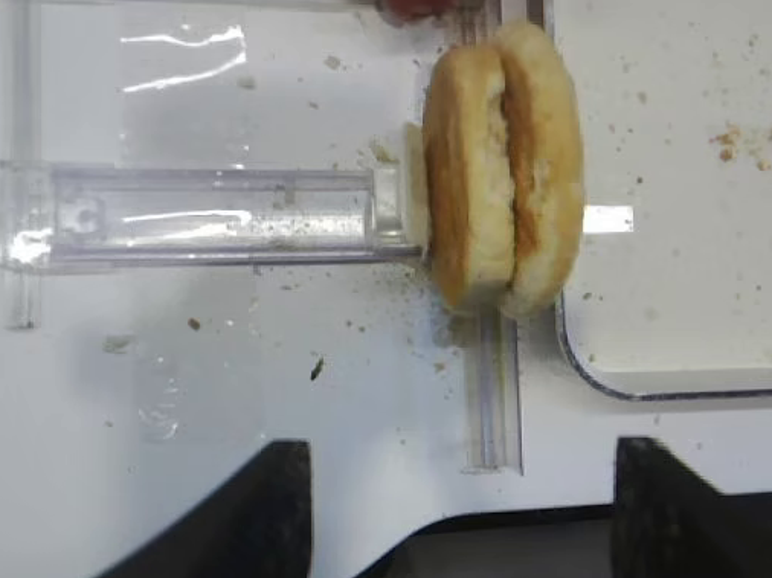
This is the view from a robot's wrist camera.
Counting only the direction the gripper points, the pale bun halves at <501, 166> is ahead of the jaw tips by 116 millimetres.
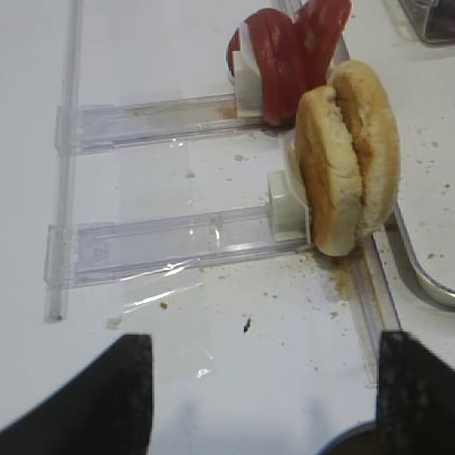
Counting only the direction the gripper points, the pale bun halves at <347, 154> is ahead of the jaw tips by 148 millimetres.
